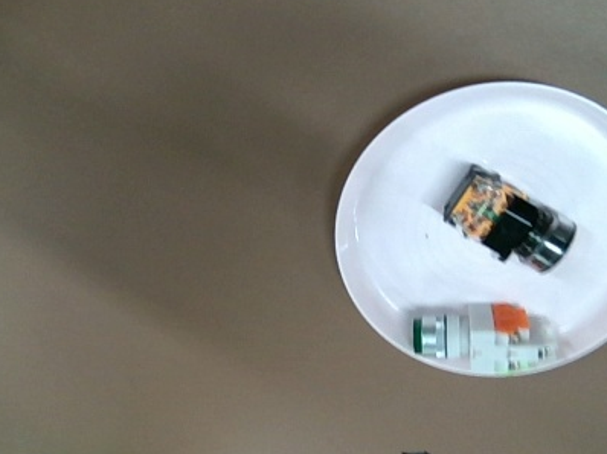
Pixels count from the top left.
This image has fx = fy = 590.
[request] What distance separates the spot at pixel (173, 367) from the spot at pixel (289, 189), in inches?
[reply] ~7.0 inches
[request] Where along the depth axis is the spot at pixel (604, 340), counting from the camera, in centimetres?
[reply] 36.3 centimetres or so.
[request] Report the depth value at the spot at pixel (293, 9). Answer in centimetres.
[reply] 34.6 centimetres from the camera.
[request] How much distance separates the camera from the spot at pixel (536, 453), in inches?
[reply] Estimated at 16.5 inches.
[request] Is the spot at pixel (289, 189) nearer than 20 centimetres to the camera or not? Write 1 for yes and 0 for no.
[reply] 0
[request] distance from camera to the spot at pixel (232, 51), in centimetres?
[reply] I'd estimate 36.0 centimetres.
